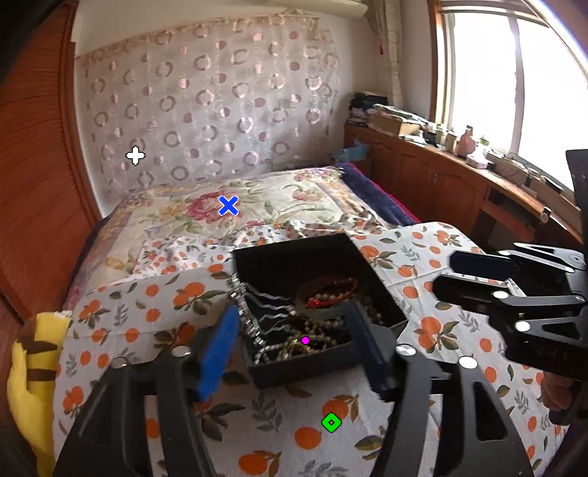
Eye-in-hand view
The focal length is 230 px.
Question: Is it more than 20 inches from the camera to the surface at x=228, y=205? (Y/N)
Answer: Y

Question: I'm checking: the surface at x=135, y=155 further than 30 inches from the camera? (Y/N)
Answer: Y

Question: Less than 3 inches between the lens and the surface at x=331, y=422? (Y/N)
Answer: N

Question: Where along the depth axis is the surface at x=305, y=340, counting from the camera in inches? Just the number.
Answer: 8

